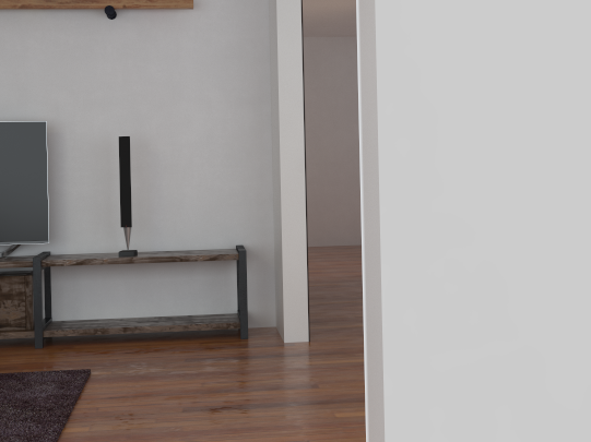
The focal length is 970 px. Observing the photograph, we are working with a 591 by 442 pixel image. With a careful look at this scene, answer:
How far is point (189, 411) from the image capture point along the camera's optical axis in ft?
13.1

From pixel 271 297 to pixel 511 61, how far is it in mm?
5065

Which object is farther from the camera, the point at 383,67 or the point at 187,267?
the point at 187,267

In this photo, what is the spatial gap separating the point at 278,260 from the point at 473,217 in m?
4.76

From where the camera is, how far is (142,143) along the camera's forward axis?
5824mm

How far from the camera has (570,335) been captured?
0.97 metres

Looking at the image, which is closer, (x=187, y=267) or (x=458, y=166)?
(x=458, y=166)

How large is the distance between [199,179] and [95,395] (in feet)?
6.20

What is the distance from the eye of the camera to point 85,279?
19.1 ft

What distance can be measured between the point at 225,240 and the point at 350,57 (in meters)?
6.08

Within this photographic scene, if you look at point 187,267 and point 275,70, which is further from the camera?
point 187,267

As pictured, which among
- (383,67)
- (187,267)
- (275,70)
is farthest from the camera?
(187,267)

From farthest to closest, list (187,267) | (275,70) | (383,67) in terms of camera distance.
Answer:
(187,267)
(275,70)
(383,67)

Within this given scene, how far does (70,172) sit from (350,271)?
3679 mm

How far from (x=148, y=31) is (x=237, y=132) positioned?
2.66 ft

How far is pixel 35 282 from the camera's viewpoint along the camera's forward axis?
214 inches

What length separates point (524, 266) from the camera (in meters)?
0.96

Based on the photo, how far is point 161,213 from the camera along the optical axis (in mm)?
5858

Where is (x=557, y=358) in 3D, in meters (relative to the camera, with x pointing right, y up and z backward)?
(0.26, -0.14, -0.97)

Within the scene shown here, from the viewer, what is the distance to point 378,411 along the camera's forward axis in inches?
38.6

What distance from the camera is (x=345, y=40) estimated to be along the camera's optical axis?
11502 millimetres

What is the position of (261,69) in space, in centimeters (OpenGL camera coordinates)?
(-21, 93, -587)

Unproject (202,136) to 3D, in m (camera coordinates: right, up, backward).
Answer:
(-0.56, 0.51, -5.86)
